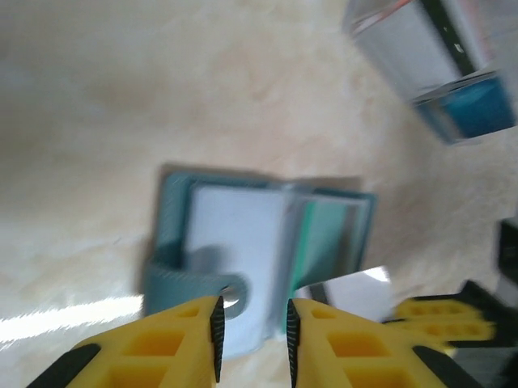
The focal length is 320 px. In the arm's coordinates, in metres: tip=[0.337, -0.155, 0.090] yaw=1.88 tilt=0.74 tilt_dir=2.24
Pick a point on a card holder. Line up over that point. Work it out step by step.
Card holder: pixel (259, 234)
Spot straight below the gripper: (157, 246)
Error right in the image: about 0.053 m
Error up in the image: about -0.003 m
Image right, in the arm's axes = (cos(yaw), sin(yaw)) = (cos(1.88), sin(1.88)) = (-0.304, 0.953)
Image up, in the arm's axes = (-sin(yaw), cos(yaw)) = (-0.953, -0.304)
Move = error right * image right + error up * image up = 0.053 * (-0.304, 0.953) + (-0.003) * (-0.953, -0.304) = (-0.013, 0.051) m
Goal = tip + move = (0.337, -0.155) + (-0.013, 0.051) = (0.324, -0.104) m
Distance to move = sqrt((-0.013)^2 + 0.051^2) = 0.053 m
Lined up already (within 0.02 m)? 0.053 >= 0.02, so no
